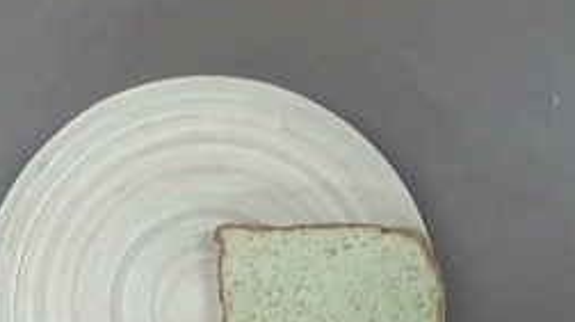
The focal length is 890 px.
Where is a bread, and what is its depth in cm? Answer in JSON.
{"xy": [331, 307], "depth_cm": 56.9}
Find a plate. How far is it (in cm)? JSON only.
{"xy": [99, 318], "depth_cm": 60.5}
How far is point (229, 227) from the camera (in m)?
0.587
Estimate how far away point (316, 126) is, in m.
0.577
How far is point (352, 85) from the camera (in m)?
0.613
